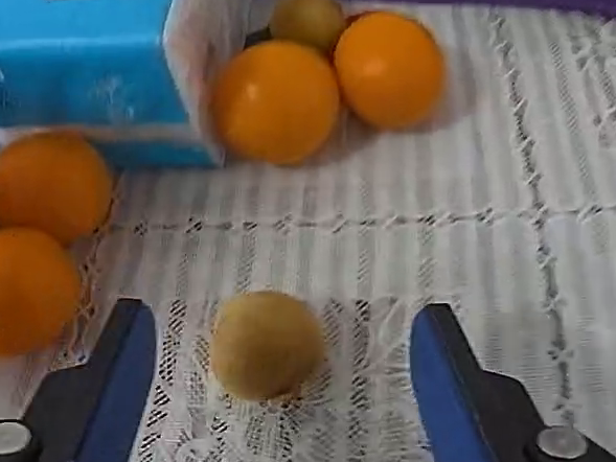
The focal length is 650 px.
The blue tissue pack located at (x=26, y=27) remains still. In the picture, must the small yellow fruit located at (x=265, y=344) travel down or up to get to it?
up

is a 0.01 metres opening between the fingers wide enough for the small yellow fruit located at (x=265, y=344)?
nope

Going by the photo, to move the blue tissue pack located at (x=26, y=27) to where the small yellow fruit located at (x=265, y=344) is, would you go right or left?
right

